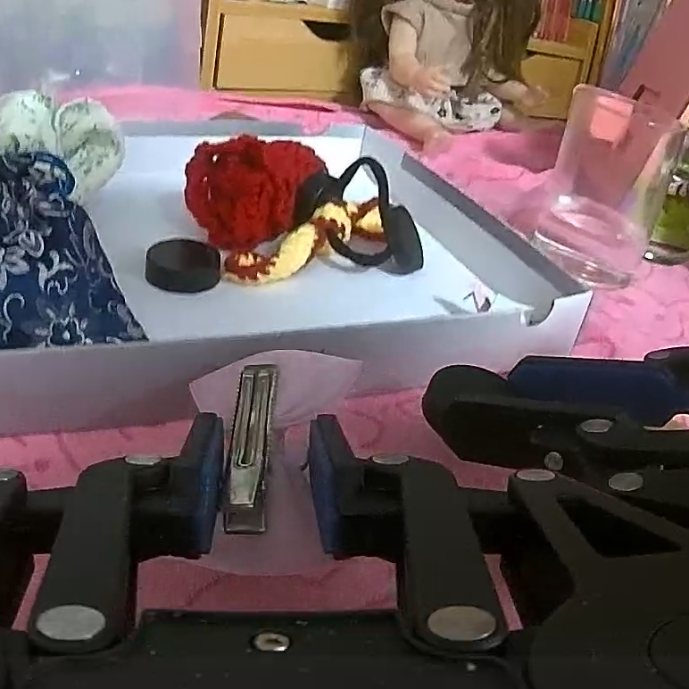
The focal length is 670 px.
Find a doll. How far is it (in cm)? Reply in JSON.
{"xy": [439, 37], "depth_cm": 55.8}
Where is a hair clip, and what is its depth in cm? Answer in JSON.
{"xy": [252, 461], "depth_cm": 14.4}
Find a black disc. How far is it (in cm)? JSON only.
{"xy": [182, 267], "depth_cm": 28.3}
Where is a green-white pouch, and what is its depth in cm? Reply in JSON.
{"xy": [68, 132], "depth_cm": 31.7}
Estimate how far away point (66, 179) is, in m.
0.258
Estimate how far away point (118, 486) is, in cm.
9.0
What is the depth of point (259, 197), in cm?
30.9
